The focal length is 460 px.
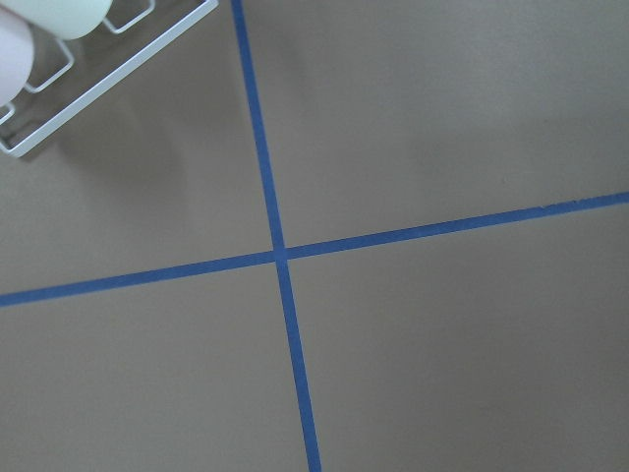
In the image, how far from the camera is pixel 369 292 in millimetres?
386

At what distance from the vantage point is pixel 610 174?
0.412 metres

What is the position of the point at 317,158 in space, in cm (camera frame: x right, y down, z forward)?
(0.3, -7.0, 40.1)

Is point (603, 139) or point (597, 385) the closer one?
point (597, 385)

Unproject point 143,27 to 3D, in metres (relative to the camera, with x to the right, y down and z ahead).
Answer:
(-0.152, -0.188, 0.404)

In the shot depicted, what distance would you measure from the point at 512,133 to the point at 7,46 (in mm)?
394

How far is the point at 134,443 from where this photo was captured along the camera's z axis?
360mm

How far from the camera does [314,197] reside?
0.396m

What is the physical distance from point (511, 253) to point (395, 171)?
0.123 metres

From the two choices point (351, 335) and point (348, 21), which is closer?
point (351, 335)

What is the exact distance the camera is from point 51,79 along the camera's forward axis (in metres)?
0.390

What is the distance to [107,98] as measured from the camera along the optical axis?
0.399 metres

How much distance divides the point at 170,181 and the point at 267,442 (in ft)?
0.754

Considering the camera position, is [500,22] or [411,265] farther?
[500,22]

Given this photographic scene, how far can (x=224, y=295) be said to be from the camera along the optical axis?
0.380 m

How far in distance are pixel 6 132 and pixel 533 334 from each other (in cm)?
47.9

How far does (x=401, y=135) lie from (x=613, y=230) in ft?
0.678

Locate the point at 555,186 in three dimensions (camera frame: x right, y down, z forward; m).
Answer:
(0.215, -0.047, 0.408)

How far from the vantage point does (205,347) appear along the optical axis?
1.225ft

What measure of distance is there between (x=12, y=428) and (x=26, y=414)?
0.047ft

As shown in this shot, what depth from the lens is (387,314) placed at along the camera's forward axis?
38.5cm
